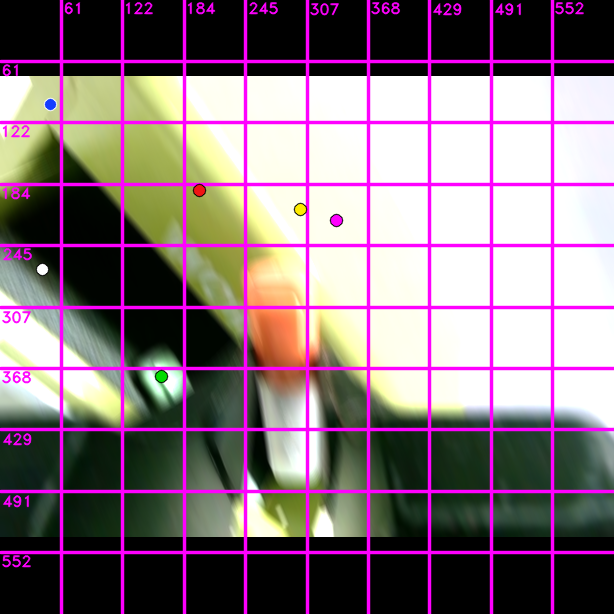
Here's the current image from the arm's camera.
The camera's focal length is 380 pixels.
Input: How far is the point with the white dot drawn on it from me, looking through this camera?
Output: about 19.3 cm
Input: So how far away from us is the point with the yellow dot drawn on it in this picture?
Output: about 16.7 cm
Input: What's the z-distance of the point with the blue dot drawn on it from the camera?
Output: about 14.5 cm
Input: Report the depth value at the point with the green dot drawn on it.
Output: about 21.0 cm
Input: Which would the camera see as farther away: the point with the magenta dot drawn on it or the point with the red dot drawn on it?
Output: the point with the magenta dot drawn on it
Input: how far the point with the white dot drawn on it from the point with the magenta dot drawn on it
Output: about 15.4 cm
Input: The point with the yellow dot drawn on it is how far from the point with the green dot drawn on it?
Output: about 12.0 cm
